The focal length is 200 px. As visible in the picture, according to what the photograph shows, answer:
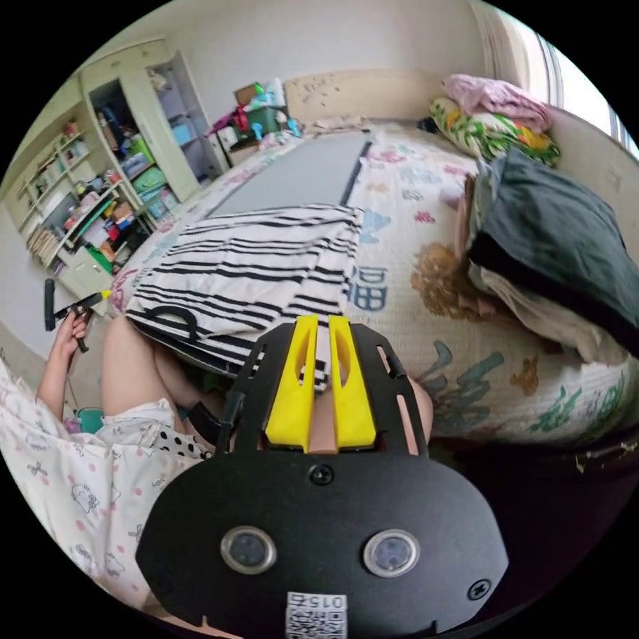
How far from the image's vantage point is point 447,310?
304mm

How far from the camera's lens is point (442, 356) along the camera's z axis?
279mm

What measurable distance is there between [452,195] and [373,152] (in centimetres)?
57.4

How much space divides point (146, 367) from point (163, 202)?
3.078 metres

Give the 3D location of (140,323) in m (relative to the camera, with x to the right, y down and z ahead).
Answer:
(-0.492, 0.007, 0.418)

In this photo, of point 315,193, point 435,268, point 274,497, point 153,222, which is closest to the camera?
point 274,497

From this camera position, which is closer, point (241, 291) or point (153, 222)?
point (241, 291)

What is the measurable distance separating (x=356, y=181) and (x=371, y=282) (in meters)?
0.472

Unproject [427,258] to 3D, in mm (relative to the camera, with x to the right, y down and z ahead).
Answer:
(224, -128, 367)

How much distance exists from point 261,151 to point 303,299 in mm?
1889

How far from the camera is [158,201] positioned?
2.009 metres

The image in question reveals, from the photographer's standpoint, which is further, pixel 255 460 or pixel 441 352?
pixel 441 352

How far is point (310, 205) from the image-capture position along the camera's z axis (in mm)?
514

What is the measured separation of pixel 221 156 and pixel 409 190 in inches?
112.78

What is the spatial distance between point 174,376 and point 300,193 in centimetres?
72.1

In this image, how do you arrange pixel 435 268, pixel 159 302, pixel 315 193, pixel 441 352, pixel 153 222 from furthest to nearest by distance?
pixel 153 222, pixel 315 193, pixel 159 302, pixel 435 268, pixel 441 352

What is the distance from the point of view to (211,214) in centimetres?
66.6

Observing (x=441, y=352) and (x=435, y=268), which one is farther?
(x=435, y=268)

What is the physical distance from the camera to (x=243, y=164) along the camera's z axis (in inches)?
47.46

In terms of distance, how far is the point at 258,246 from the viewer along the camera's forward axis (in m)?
0.449

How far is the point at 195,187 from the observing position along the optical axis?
2492 mm

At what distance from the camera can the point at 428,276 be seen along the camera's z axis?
1.131 ft

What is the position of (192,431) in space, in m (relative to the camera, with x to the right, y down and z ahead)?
(-0.339, 0.294, 0.416)
